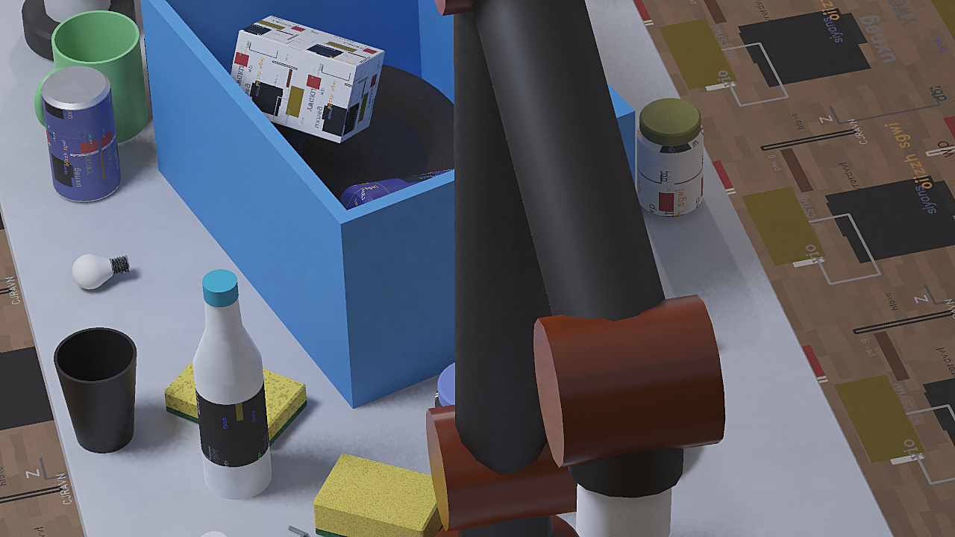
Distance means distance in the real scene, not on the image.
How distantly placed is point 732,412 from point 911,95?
1.783 metres

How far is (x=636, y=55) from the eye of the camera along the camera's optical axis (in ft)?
12.777

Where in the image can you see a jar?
(670, 157)

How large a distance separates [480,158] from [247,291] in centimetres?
77.5

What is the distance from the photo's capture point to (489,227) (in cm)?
295.8

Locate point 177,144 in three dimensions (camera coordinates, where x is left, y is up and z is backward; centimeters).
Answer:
(28.7, 11.9, -369.7)

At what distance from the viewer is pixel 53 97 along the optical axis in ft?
12.048

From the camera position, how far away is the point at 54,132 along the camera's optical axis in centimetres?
369.2

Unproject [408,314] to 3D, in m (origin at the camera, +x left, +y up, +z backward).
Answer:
(0.062, -0.041, -3.477)

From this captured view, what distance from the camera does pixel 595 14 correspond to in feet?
12.952

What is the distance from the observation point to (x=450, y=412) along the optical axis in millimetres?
3214

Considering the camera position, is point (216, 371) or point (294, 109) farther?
point (294, 109)

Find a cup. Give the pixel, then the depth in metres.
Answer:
(98, 386), 3.410 metres

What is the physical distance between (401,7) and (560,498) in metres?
0.752

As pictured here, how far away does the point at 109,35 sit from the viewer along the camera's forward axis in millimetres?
3822

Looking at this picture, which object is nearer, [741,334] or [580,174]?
[580,174]

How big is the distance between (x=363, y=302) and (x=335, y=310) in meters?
0.034

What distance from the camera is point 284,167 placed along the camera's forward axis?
344.6cm
